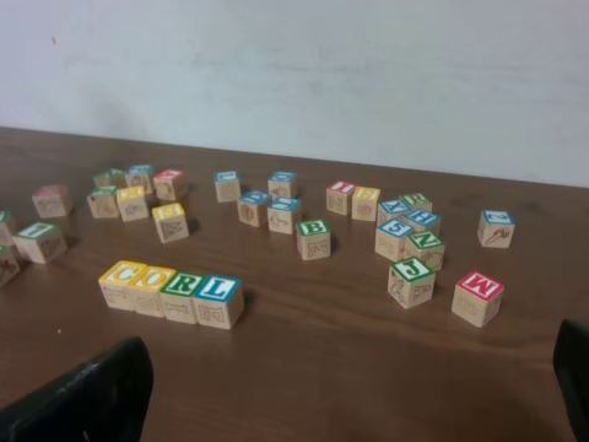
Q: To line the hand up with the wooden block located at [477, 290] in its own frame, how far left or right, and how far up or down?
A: right 11.2 cm, down 12.0 cm
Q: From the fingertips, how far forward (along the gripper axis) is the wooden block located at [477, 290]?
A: about 20.5 cm
